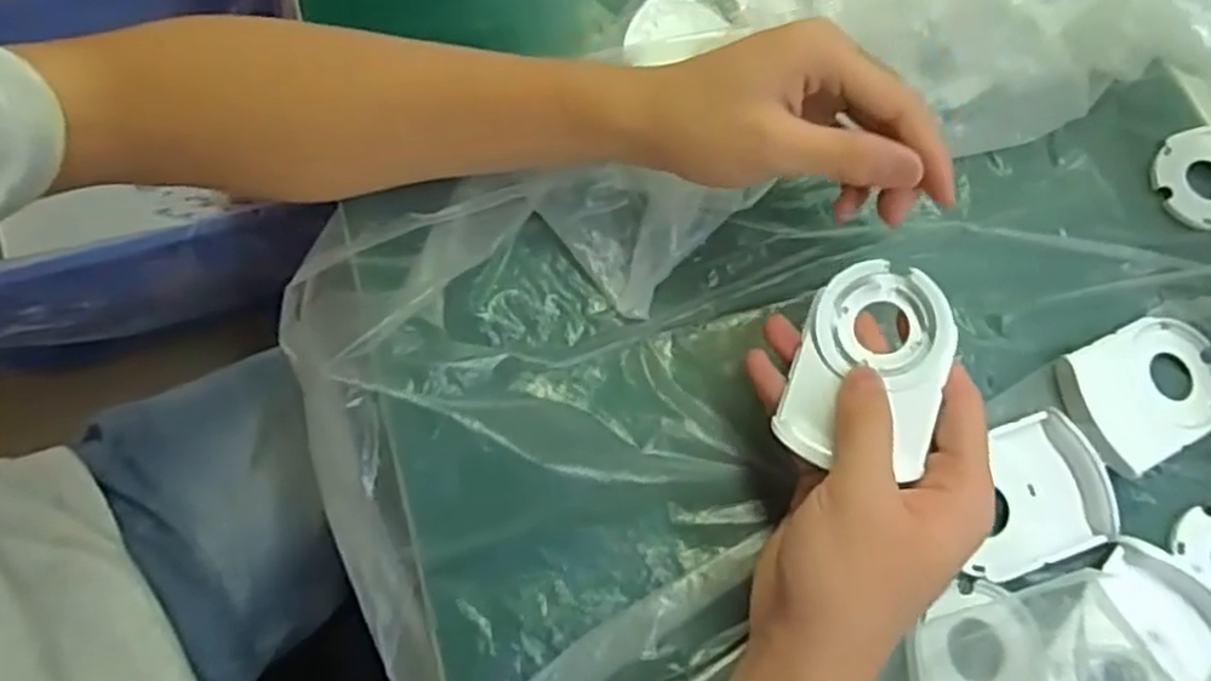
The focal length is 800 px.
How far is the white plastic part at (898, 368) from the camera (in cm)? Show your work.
Opposite edges: (884, 259), (826, 470)
Actual size ≈ 8.4 cm
Size in the image = √((884 - 826)² + (470 - 259)²) = 219 px
Depth = focal length × actual size / size in the image = 800 × 8.4 / 219 = 30.7 cm
